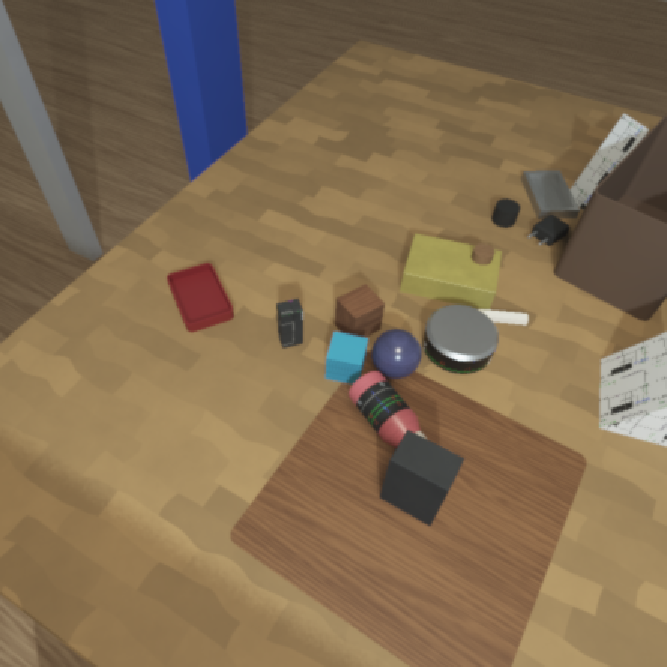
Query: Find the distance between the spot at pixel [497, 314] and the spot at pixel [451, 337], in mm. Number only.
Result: 97
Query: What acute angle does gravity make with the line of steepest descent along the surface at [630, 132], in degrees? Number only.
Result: 19
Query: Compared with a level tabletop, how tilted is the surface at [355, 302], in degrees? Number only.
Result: 1
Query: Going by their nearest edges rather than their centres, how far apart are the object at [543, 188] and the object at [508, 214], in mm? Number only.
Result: 35
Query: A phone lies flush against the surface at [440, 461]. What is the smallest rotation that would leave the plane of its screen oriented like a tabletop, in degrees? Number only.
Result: 0
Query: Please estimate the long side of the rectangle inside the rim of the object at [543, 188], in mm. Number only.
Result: 86
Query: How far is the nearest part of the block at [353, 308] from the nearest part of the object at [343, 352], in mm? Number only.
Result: 17
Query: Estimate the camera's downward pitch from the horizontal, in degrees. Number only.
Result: 51
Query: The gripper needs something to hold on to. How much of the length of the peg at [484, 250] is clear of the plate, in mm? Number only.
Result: 13
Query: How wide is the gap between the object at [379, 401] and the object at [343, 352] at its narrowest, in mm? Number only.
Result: 14
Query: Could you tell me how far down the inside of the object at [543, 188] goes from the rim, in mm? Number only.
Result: 8
